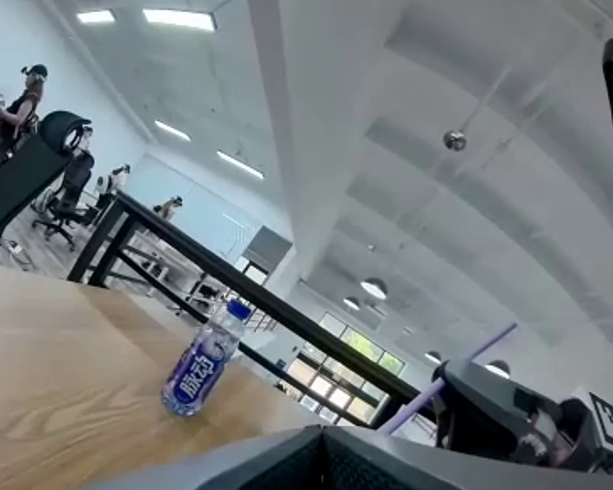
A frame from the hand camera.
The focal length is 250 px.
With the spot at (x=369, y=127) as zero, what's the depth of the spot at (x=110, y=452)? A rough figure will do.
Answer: -3.5 m
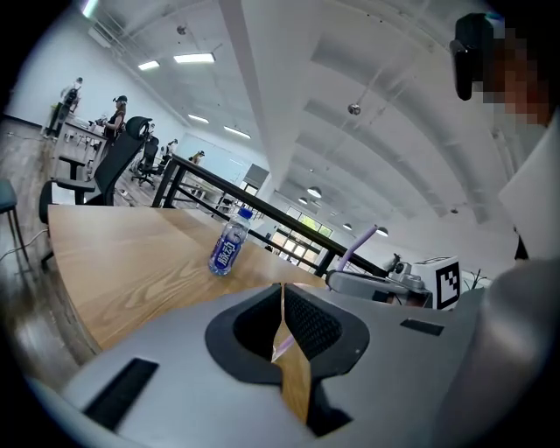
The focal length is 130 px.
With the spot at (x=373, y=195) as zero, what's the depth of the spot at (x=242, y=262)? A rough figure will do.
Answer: -4.2 m
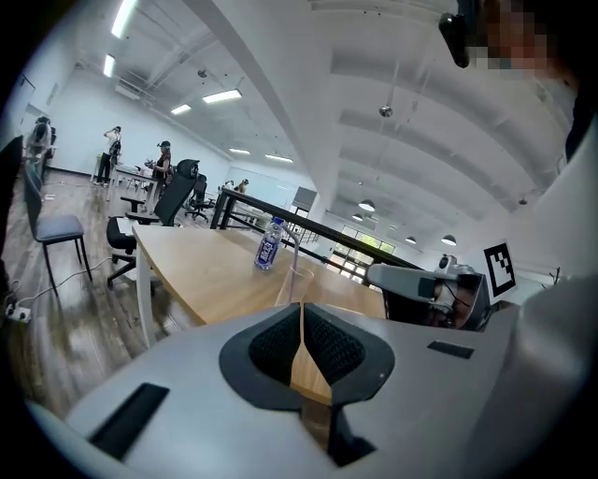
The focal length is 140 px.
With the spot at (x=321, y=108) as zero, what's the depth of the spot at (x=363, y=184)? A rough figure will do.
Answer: 3.2 m
